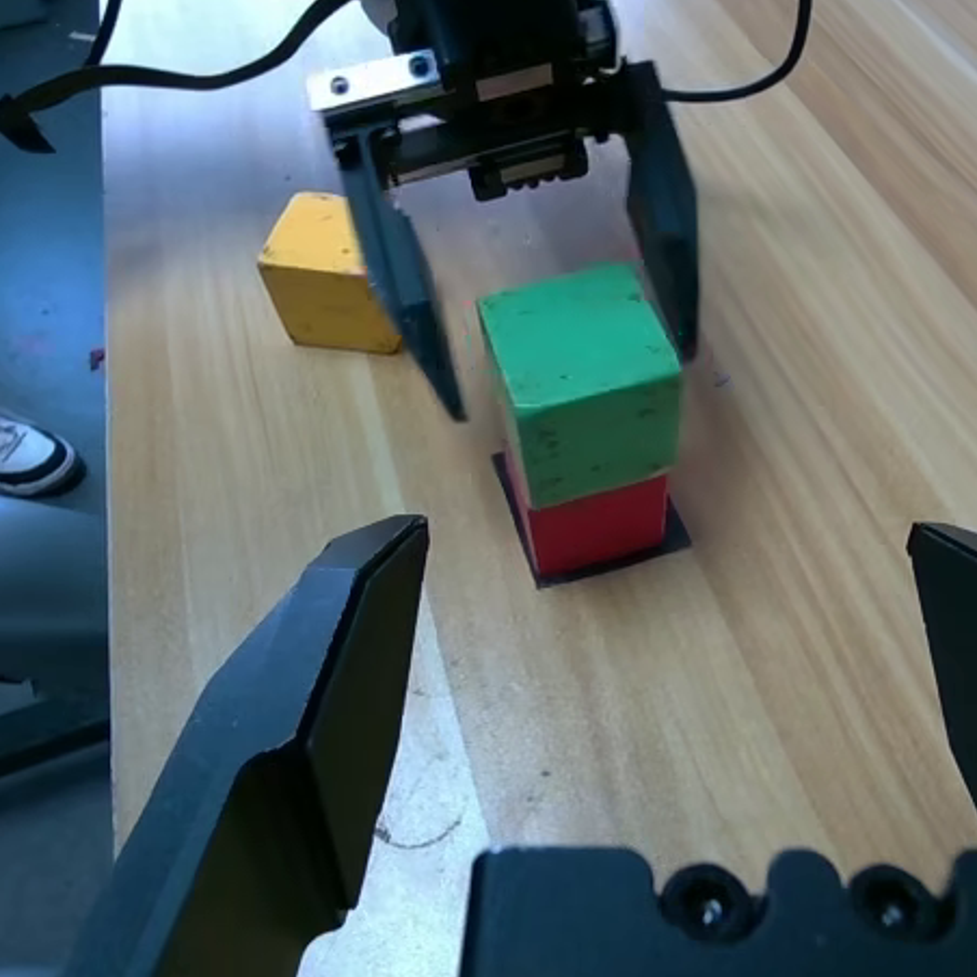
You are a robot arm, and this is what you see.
If a flashlight at the green block at 589,368 were aimed straight at the yellow block at 314,275, which way across the photo would its beam point, left or right?
A: right
B: left
B
Suppose someone at the camera is told the yellow block at 314,275 is leftward of the red block at 601,528. Were they told the truth?
A: no
B: yes
B
